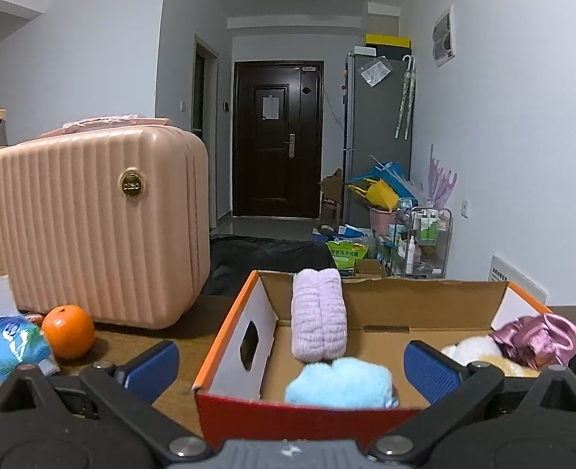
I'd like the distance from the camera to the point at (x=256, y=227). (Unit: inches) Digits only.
172.6
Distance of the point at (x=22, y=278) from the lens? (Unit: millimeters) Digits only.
369
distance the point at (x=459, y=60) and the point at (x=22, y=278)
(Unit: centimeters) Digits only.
206.6
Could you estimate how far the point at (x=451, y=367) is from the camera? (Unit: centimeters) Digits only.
9.9
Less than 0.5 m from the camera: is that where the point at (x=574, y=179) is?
no
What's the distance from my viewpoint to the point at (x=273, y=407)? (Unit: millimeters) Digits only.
187
